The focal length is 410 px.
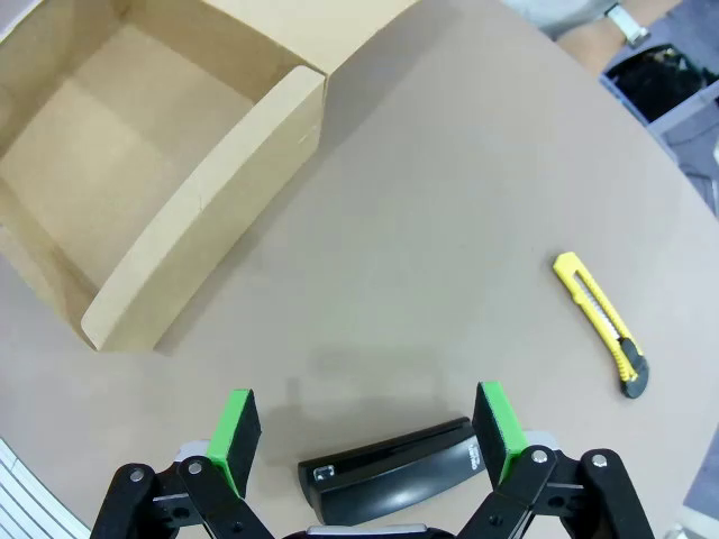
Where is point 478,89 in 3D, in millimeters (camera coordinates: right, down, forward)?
(100, -158, 309)

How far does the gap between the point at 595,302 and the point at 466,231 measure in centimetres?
12.5

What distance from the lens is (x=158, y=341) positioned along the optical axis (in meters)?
0.244

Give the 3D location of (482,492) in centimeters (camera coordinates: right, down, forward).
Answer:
(9.0, 15.8, 26.1)

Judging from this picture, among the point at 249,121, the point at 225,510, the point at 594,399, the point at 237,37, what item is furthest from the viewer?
the point at 594,399

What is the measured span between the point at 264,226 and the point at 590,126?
30.6 cm

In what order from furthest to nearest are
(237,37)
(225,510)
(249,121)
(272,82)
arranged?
(272,82) → (237,37) → (249,121) → (225,510)

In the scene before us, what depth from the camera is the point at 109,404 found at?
231 millimetres

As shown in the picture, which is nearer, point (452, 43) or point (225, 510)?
point (225, 510)

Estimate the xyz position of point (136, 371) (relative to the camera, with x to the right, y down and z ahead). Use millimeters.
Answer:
(-148, 62, 239)

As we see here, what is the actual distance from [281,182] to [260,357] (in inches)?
4.51

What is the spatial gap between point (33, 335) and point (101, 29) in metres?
0.258

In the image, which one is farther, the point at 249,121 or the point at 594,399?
the point at 594,399

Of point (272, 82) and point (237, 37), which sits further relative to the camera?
point (272, 82)

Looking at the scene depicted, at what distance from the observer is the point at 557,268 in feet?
0.940

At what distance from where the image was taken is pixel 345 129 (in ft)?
0.934

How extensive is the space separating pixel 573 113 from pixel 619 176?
7.3cm

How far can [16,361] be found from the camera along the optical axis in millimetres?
222

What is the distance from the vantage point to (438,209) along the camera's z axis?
0.286 metres

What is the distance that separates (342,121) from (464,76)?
0.387ft

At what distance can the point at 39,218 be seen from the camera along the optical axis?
0.239 metres

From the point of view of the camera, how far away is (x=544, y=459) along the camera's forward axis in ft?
0.291

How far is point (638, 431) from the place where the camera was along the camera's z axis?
0.289m
